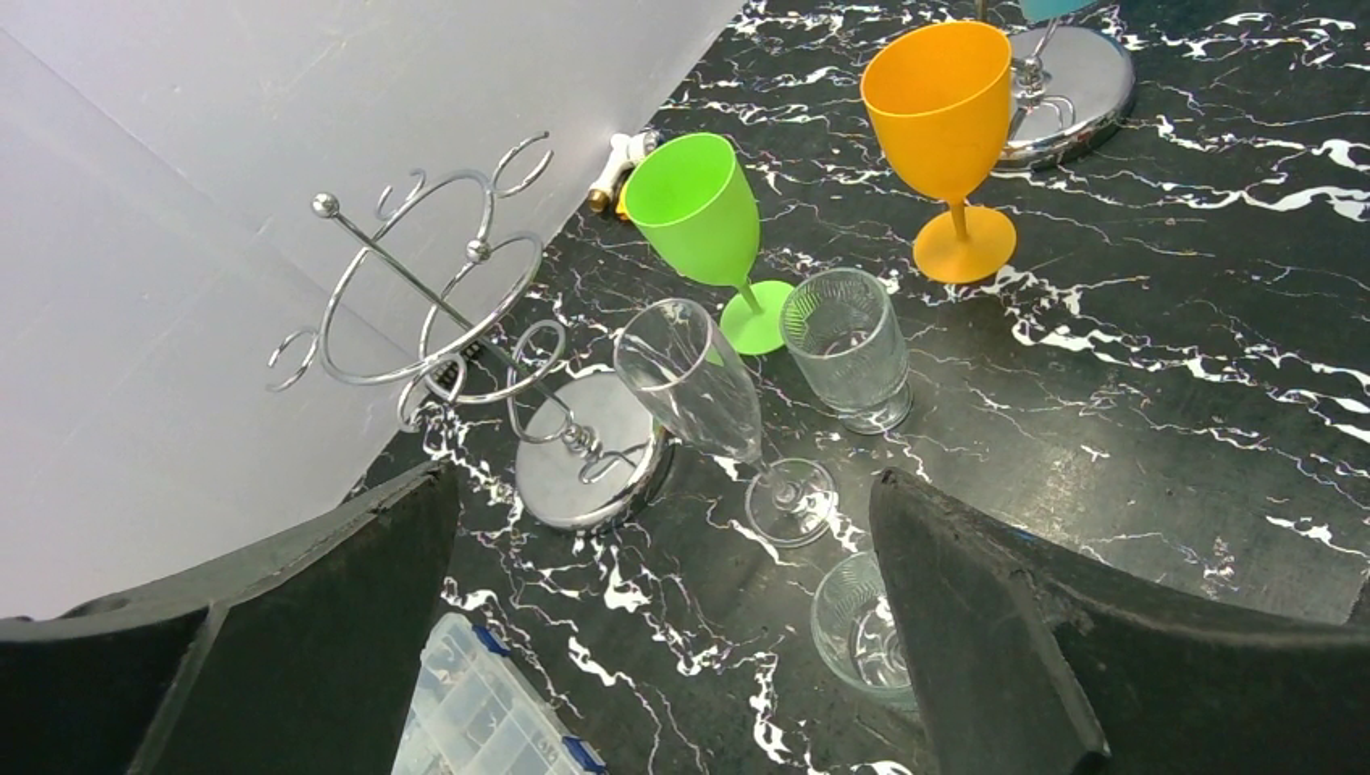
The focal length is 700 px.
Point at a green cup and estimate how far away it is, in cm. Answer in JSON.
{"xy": [672, 181], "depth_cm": 50.1}
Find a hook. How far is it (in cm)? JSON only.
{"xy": [301, 370], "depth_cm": 64.3}
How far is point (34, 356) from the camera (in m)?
0.510
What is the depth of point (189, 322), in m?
0.571
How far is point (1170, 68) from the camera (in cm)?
53.5
